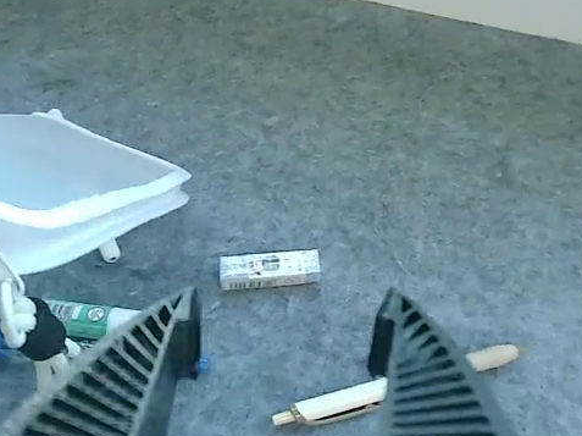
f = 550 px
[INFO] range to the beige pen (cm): 28.9
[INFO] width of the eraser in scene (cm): 2.0
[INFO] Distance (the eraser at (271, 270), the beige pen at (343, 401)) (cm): 8.2
